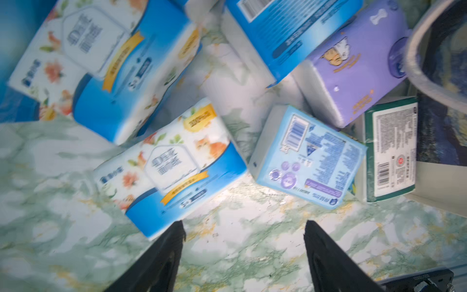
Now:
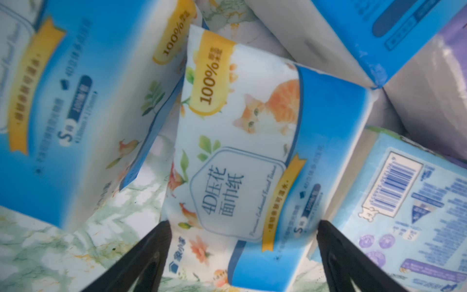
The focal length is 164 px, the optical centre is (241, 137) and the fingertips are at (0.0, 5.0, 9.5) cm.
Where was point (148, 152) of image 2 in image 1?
[156, 115]
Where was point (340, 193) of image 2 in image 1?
[272, 139]
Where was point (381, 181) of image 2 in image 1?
[290, 130]
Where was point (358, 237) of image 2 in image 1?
[280, 163]
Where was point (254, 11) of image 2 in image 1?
[227, 38]
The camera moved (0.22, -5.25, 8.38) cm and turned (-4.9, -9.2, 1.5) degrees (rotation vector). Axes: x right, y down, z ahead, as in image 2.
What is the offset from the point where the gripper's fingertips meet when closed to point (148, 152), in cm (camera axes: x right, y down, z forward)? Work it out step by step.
Match in image 1: (156, 115)
Lens distortion: small
With the camera's turn undone = (156, 115) rotated by (4.9, 9.2, -1.5) degrees = (185, 104)
Disparity in y = 104 - 152 = -48 px
Pixels from centre = 104 - 137 = -33 px
Depth = (focal length × move down - pixels from centre × move ahead) / disparity = (164 × (-5.25) - (-33) × 8.38) / (-48) = (-861 - (-276.54)) / (-48) = -584.46 / (-48) = 12.2 cm
Right of the camera = (x - centre x) × depth / focal length = (148 - 241) × 12.2 / 164 = -6.9 cm
Down from the camera = (y - centre y) × depth / focal length = (152 - 137) × 12.2 / 164 = 1.1 cm
Offset = (right, down, depth) - fingertips = (-6.9, 1.1, 12.2) - (0.0, 5.0, 9.5) = (-6.9, -3.9, 2.7) cm
Between the fingers? no
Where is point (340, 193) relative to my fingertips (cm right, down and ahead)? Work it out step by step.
Match in image 1: (272, 139)
Lens distortion: small
With the camera's turn undone = (272, 139) rotated by (4.9, 9.2, -1.5) degrees = (300, 123)
Disparity in y = 123 - 193 = -70 px
Pixels from centre = 123 - 137 = -14 px
Depth = (focal length × move down - pixels from centre × move ahead) / disparity = (164 × (-5.25) - (-14) × 8.38) / (-70) = (-861 - (-117.32)) / (-70) = -743.68 / (-70) = 10.6 cm
Right of the camera ≈ 6.4 cm
Down from the camera ≈ 3.4 cm
Offset = (right, down, depth) - fingertips = (6.4, 3.4, 10.6) - (0.0, 5.0, 9.5) = (6.4, -1.6, 1.1) cm
Between the fingers? no
